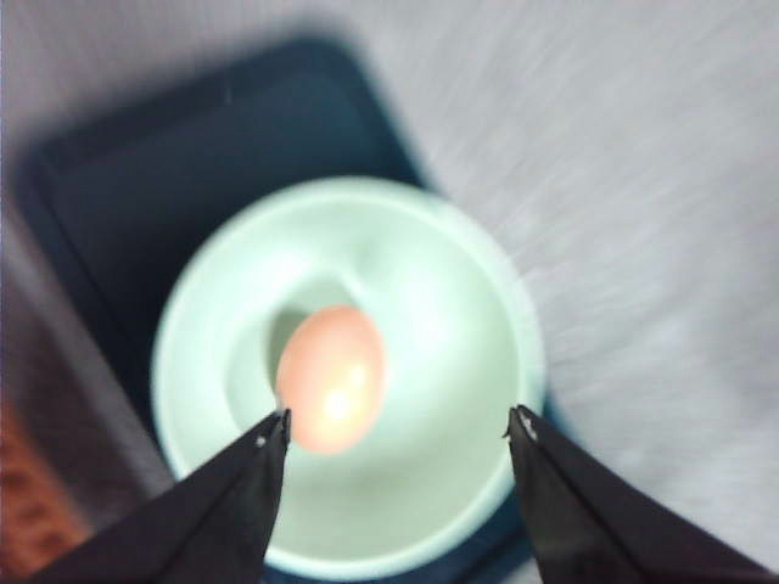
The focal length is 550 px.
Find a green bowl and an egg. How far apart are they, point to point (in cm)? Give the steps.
Green bowl: pixel (374, 510), depth ≈ 22.0 cm
Egg: pixel (331, 364), depth ≈ 22.7 cm
Gap across the image ≈ 6.0 cm
Depth gap = 22.7 − 22.0 = 0.7 cm
Total distance = √(gap across the image² + depth gap²) = √(6.0² + 0.7²) = 6.0 cm
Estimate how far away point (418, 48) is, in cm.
28.9
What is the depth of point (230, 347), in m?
0.226
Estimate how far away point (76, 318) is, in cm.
22.8
